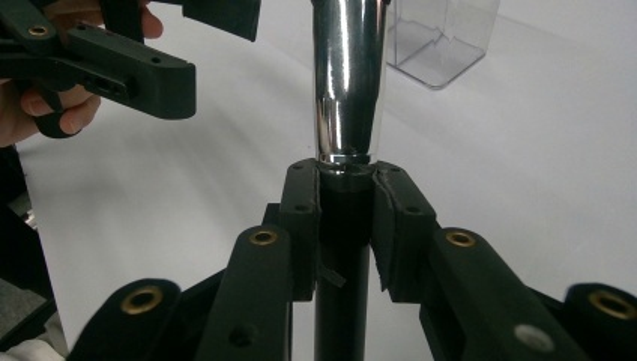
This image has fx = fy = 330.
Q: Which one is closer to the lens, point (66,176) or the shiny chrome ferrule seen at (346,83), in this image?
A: The shiny chrome ferrule seen at (346,83) sits closer.
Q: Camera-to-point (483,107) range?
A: I'd say 22.5 cm.
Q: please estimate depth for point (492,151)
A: Roughly 20.5 cm.
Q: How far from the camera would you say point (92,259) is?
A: The camera is 21.7 cm from point (92,259).
